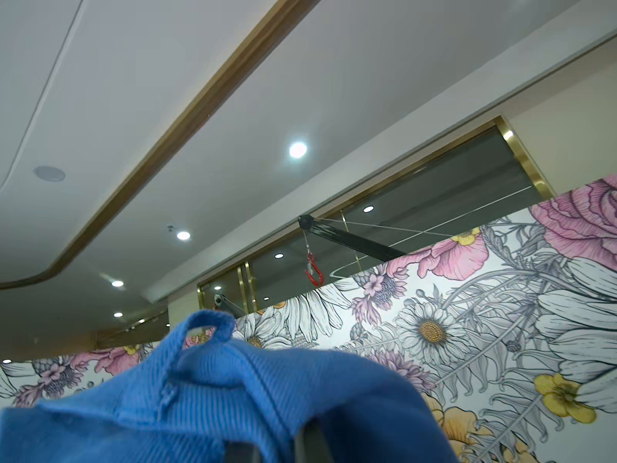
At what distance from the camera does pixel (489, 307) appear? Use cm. 51.2 cm
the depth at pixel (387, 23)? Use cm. 139.6 cm
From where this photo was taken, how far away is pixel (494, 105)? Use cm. 193.9 cm
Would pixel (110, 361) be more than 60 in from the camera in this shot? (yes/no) no
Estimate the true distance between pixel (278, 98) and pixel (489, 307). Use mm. 1399 mm
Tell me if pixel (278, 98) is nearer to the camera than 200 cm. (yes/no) yes
